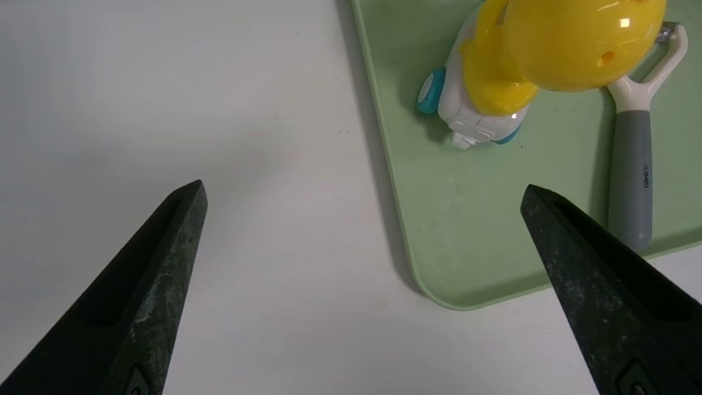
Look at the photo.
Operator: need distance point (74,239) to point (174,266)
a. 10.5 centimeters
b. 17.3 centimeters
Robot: b
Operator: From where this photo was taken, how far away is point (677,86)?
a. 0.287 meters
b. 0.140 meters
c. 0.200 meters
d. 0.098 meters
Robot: a
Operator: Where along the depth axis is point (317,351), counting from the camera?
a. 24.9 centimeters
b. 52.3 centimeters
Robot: a
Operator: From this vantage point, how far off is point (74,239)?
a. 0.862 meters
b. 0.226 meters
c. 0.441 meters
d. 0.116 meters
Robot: b
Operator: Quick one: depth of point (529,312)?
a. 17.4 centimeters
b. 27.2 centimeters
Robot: b
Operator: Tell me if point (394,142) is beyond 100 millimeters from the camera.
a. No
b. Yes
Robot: b
